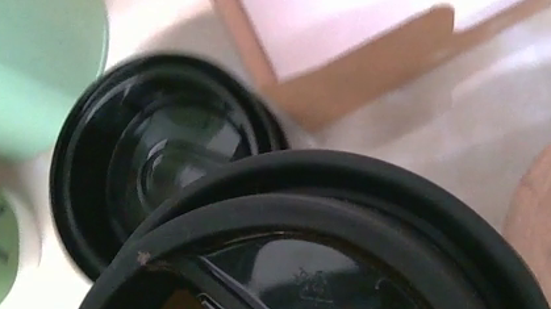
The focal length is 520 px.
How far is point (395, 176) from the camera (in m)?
0.085
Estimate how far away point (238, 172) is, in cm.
9.1
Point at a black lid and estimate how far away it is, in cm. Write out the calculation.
Position in the image: (167, 117)
Opposite edges: (52, 208), (238, 81)
Apparent span = sqrt((238 - 52)^2 + (208 - 81)^2) = 225 px
Physical span: about 8.2 cm
Distance from the camera = focal length * physical span / apparent span = 520 * 8.2 / 225 = 19.0 cm
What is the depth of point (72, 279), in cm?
22.5
